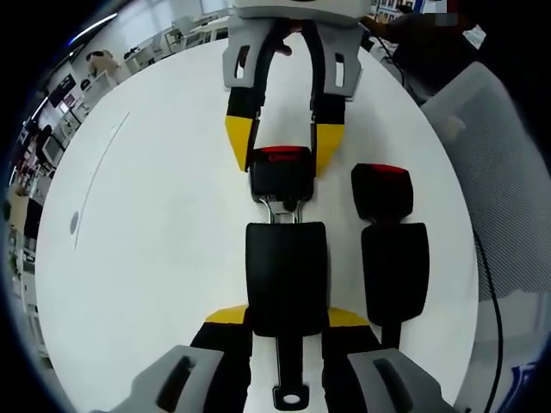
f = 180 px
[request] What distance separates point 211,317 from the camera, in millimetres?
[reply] 85
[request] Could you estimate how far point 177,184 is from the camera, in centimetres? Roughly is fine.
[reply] 16
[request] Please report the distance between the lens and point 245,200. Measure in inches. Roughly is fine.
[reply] 6
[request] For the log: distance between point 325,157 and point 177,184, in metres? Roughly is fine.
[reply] 0.14
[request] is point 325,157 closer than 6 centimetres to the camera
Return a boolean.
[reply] False
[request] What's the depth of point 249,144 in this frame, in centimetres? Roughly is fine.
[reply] 13
